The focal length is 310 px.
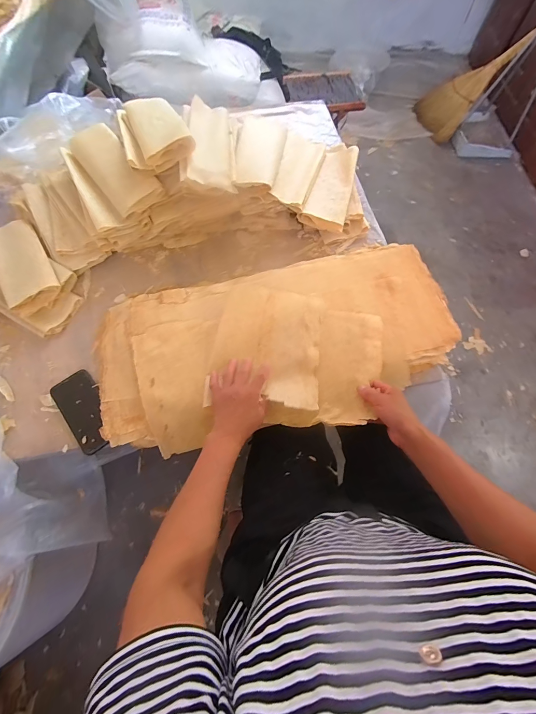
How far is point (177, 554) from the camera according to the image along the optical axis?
35.4 centimetres

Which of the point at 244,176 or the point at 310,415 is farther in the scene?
the point at 244,176

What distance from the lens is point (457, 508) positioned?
16.63 inches

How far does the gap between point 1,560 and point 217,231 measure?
0.802 meters

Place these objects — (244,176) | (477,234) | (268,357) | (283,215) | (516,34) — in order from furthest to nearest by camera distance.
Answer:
(516,34) → (477,234) → (283,215) → (244,176) → (268,357)

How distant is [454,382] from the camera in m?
1.187

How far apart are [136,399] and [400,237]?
4.526 feet

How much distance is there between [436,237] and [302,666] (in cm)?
167.5

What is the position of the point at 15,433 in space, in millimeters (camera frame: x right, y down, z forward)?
(-482, 146, 599)

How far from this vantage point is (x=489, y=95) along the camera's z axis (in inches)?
67.75

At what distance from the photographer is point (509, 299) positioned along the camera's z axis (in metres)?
1.387

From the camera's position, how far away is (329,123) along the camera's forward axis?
100.4 centimetres

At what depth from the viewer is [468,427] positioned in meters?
1.124

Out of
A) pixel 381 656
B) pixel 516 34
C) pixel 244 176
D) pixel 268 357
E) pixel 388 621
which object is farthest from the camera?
pixel 516 34

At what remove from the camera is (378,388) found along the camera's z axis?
22.01 inches

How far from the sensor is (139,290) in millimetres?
729

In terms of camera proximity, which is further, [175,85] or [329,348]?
[175,85]

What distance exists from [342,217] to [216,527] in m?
0.721

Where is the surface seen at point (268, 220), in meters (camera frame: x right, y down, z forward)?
(0.002, -0.342, 0.784)

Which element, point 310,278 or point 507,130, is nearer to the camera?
point 310,278

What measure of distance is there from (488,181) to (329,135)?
3.899 feet

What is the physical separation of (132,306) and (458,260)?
145.2 cm

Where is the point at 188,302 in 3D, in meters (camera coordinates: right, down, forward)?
(-0.170, -0.116, 0.669)
